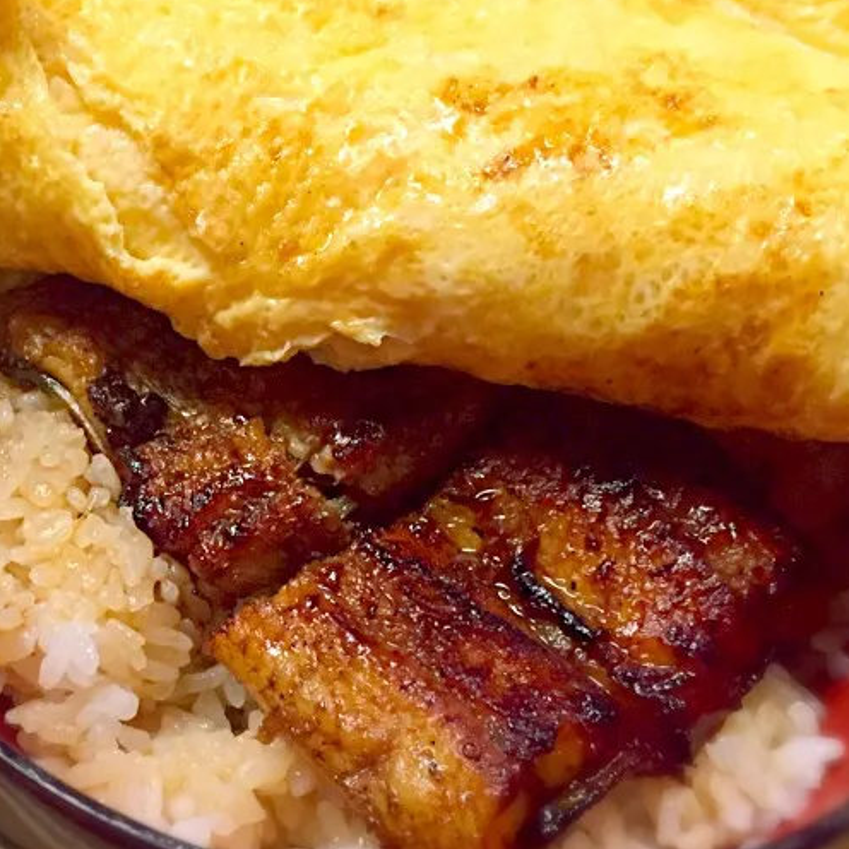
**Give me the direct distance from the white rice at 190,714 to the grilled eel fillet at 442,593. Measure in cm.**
3.6cm

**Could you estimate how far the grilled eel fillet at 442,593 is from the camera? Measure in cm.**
26.8cm

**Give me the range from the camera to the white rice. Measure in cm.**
28.0cm

